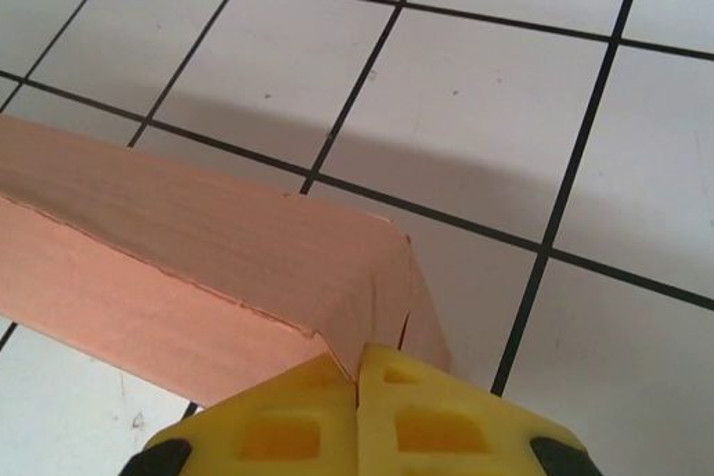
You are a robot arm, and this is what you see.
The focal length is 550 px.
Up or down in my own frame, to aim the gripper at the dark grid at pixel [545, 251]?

Down.

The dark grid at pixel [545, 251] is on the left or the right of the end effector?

Right.

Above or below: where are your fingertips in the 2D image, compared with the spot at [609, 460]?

Above.

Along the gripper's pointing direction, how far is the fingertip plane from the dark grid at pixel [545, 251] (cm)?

9.9 centimeters.

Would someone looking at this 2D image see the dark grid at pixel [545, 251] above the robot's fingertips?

Yes.

